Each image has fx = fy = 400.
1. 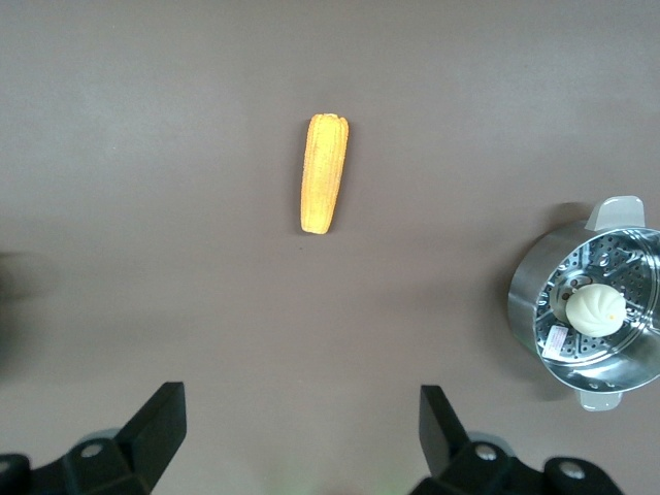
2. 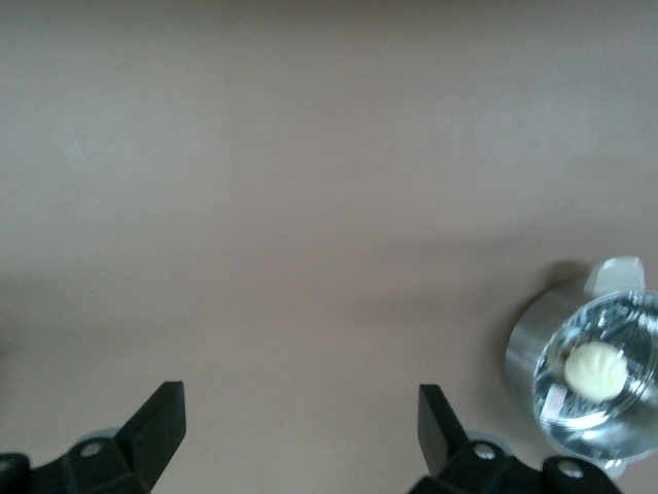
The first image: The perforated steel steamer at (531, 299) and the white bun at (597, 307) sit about 116 mm from each other.
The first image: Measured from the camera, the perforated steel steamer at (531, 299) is 534 mm away.
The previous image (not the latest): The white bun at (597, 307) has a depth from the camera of 565 mm.
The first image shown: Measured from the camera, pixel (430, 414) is 129 mm away.
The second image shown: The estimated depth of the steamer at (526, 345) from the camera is 531 mm.
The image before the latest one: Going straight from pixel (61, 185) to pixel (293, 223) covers 320 mm.
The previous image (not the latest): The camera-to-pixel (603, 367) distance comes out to 606 mm.
